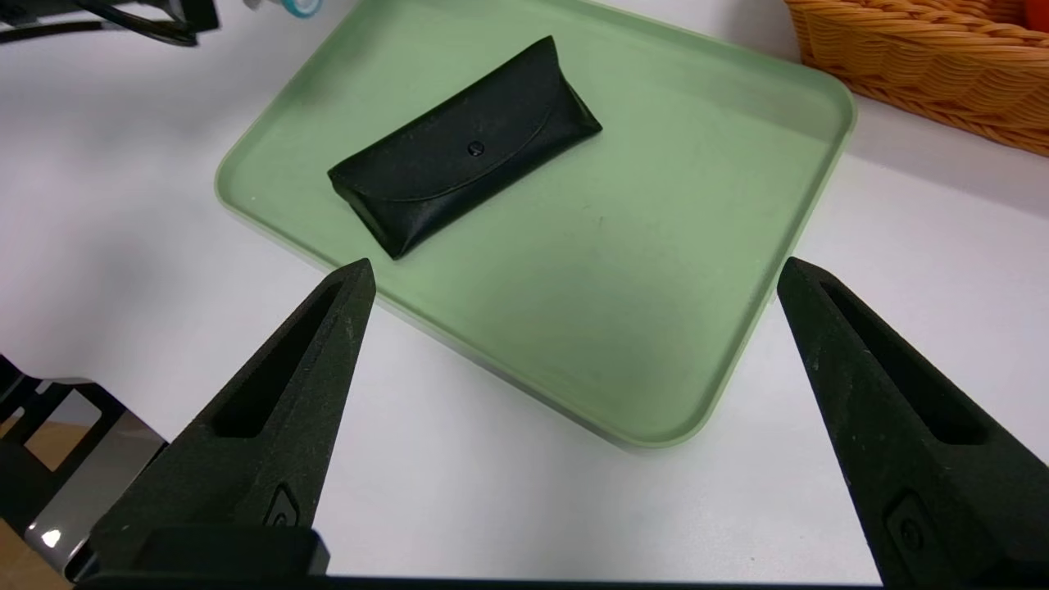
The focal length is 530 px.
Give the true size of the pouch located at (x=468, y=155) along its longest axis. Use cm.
16.3 cm
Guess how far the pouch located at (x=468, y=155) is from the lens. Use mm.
332 mm
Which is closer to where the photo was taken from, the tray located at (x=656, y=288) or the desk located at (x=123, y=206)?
The tray
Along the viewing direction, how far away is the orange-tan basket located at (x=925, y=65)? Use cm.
28.8 cm
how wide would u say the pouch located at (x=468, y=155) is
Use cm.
6.7 cm
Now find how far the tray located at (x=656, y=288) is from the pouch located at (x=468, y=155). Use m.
0.142 m
